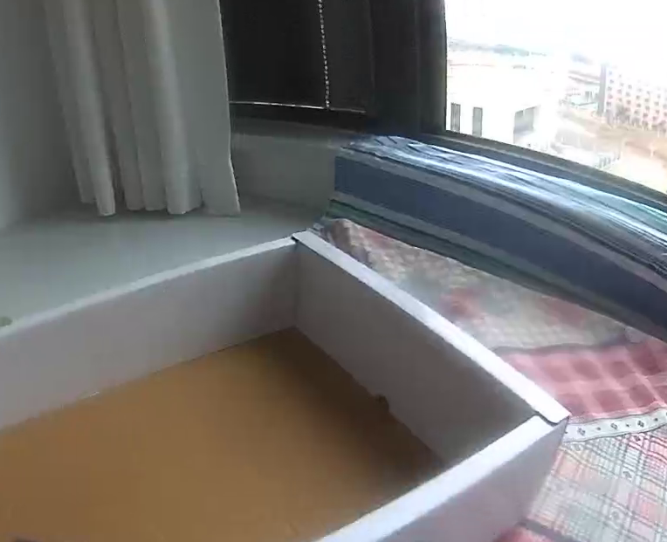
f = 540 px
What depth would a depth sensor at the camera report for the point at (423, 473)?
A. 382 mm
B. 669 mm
A
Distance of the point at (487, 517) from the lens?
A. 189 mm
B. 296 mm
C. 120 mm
B
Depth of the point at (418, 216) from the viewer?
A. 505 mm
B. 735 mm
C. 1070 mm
B
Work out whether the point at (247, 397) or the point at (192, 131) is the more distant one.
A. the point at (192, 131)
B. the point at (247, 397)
A
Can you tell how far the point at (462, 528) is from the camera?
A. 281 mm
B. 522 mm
A
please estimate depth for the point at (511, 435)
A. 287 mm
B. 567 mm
A
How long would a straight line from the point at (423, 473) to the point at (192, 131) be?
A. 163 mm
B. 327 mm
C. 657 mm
C
